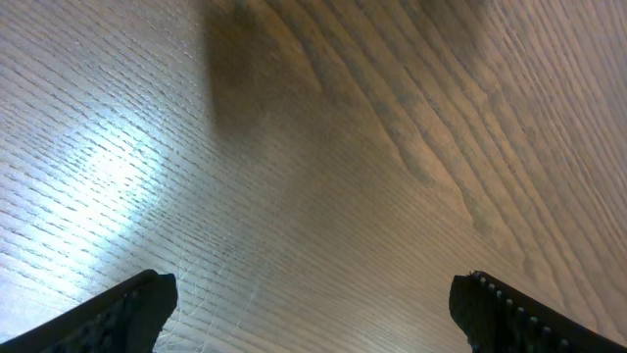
Estimate depth: the surface at (453, 322). Tell me briefly.

Roughly 0.285 m.

How far is the surface at (64, 148) from where the picture was taken? Tell me briefly.

Roughly 0.154 m from the viewpoint.

Camera-to-surface at (90, 315) range? Answer in a sentence.

The depth is 0.068 m.

How much greater is the camera distance to the surface at (472, 126) than to the surface at (219, 122)? Tell me briefly.

Looks like 0.045 m.

Compute the depth of the surface at (485, 14) in camera coordinates. Tell me briefly.

Approximately 0.188 m.

What is the distance between the surface at (90, 315) and the surface at (64, 148), measured point to point? Tell me briefly.

~0.122 m

Camera distance of the surface at (583, 238)? Answer in a sentence.

Its depth is about 0.293 m.

